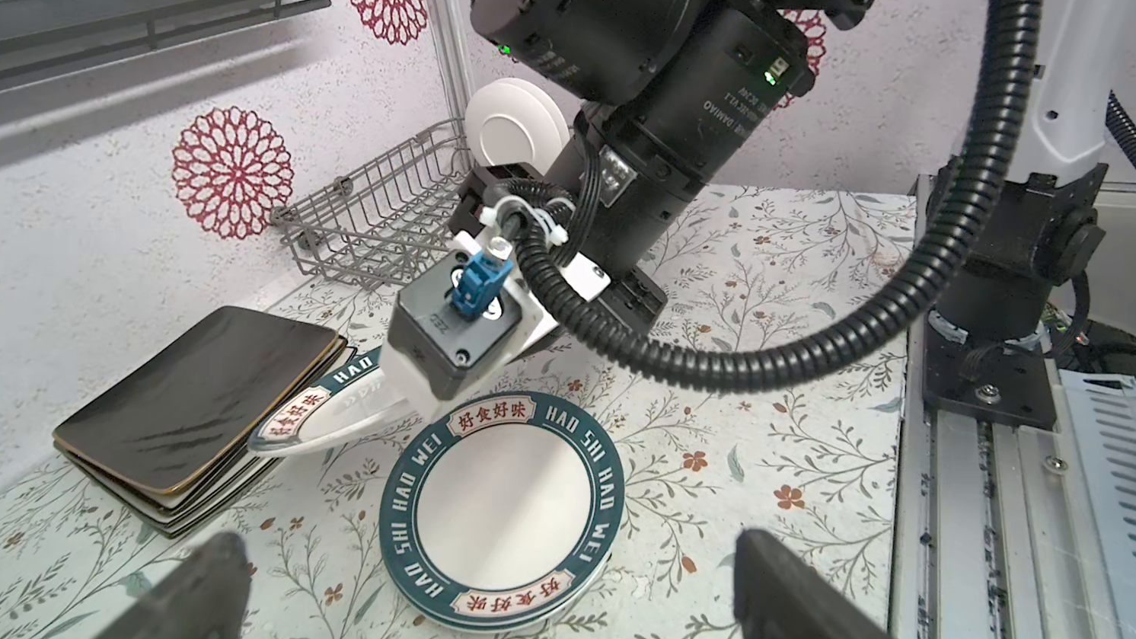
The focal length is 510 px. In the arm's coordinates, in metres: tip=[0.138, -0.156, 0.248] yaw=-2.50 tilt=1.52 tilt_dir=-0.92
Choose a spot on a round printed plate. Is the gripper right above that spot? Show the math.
Round printed plate: pixel (502, 495)
Spot straight below the gripper: below the picture
Gap right in the picture ≈ -0.038 m
Gap up in the picture ≈ 0.201 m
Picture right, in the arm's axes = (cos(yaw), sin(yaw)) = (cos(-2.50), sin(-2.50)) = (-0.801, -0.598)
Picture up, in the arm's axes = (-sin(yaw), cos(yaw)) = (0.598, -0.801)
Move = gap right × picture right + gap up × picture up = -0.038 × (-0.801, -0.598) + 0.201 × (0.598, -0.801) = (0.151, -0.138) m
Goal = tip + move = (0.138, -0.156) + (0.151, -0.138) = (0.289, -0.294) m
Length of the move = √(0.151² + (-0.138)²) = 0.205 m
Lined up (within 0.02 m)? 0.205 ≥ 0.02, so no
